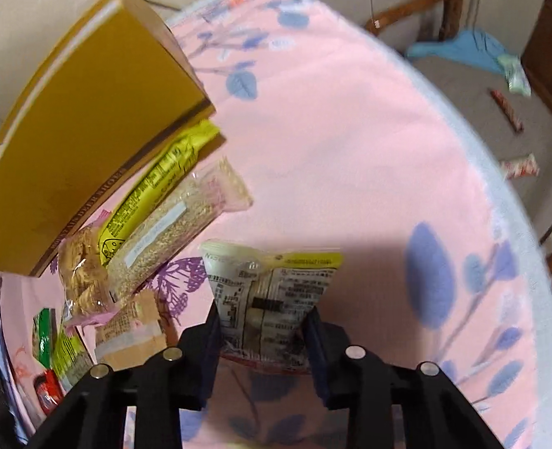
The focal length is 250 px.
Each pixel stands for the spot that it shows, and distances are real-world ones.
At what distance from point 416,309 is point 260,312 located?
0.086 meters

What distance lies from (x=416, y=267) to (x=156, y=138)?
205mm

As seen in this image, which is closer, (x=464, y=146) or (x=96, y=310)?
(x=464, y=146)

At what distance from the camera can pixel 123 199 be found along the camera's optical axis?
0.165 m

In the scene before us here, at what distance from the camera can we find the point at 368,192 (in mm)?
141

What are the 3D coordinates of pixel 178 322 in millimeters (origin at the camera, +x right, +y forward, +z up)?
(-66, 154, -66)

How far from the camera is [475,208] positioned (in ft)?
0.388

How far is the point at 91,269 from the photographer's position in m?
0.161

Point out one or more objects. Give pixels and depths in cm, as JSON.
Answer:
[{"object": "white-and-yellow snack packet", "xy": [271, 289], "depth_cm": 9.8}, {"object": "pink tablecloth", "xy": [349, 156], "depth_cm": 14.9}]

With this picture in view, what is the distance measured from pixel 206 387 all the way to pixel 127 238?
13.4cm

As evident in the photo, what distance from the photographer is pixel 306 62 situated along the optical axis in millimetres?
178

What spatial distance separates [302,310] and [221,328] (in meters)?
0.035

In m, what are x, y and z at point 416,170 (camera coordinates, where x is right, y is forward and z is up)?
(0.085, 0.135, 0.034)

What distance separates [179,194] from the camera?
15.1 cm

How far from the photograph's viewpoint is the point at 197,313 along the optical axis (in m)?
0.152

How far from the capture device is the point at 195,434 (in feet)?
0.417

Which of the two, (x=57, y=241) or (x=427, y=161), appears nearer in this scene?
(x=427, y=161)

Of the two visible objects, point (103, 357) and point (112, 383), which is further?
point (103, 357)
